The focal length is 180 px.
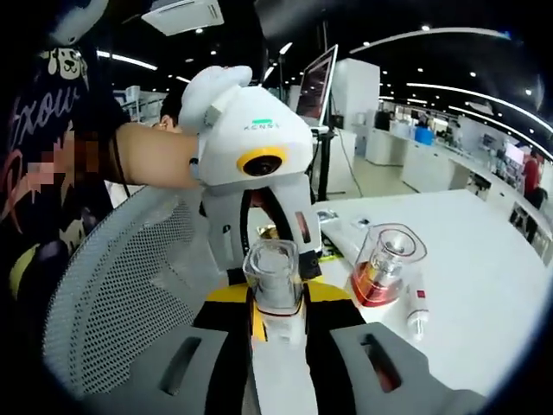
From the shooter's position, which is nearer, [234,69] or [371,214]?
[234,69]

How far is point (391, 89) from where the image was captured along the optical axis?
4.021 m

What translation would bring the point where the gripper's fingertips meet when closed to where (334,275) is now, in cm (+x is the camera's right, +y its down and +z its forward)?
(8.0, 5.9, 14.1)

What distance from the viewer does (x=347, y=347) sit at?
4.4 centimetres

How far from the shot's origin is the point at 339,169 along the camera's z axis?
6.659 ft

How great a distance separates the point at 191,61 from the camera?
3219 mm

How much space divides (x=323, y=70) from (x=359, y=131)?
12.422 ft

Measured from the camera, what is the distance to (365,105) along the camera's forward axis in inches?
137.25

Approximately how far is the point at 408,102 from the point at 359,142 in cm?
291.0

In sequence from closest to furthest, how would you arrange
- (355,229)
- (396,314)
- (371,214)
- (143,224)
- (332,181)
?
(143,224) → (396,314) → (355,229) → (371,214) → (332,181)

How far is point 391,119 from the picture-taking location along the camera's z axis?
2.819 metres

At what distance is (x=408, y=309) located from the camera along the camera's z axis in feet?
0.578

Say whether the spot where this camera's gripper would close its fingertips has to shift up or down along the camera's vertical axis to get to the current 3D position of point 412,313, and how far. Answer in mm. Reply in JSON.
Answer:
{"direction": "down", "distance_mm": 91}

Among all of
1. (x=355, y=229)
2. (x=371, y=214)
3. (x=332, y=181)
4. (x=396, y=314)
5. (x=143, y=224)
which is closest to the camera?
(x=143, y=224)

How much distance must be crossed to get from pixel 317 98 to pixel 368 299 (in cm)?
51.2

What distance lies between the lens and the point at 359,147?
3641 mm

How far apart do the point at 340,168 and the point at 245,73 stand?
2.094 metres

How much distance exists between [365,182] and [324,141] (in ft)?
6.908

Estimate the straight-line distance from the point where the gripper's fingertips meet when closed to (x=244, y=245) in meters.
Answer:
0.045

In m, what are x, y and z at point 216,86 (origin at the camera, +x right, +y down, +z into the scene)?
(-0.035, -0.067, 0.084)

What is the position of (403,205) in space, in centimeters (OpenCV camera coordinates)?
(37.9, 0.3, 46.1)

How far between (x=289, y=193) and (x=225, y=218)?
0.178 feet

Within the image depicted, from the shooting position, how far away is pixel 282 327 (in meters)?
0.101

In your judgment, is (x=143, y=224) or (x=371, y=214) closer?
(x=143, y=224)

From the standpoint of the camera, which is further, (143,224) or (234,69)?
(143,224)

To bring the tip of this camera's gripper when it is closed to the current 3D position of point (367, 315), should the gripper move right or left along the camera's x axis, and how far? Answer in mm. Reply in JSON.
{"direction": "right", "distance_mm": 54}

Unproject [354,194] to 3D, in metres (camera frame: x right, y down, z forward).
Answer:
(0.933, -0.115, 2.092)
